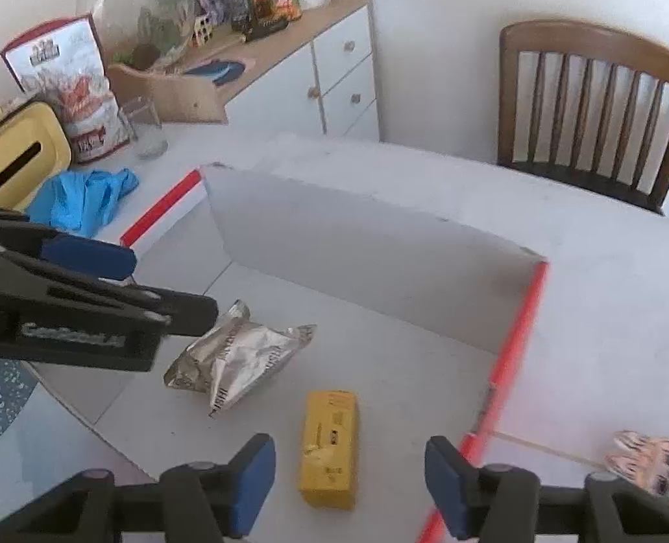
Prompt: Estimate how far from the lens the spot at (x=457, y=359) is. Use m. Just the number.
Response: 0.343

Prompt: Estimate how far from the lens the spot at (x=29, y=168) is. Use m. Just the number.
Response: 0.556

Prompt: Estimate how far from the lens the spot at (x=656, y=10) is. Use m. Just the number.
Response: 0.727

Prompt: Estimate how far from the lens the spot at (x=398, y=122) is. Use m. Just the number.
Response: 1.132

Prompt: Estimate how far from the lens the spot at (x=574, y=118) is. Use m. Just the number.
Response: 0.927

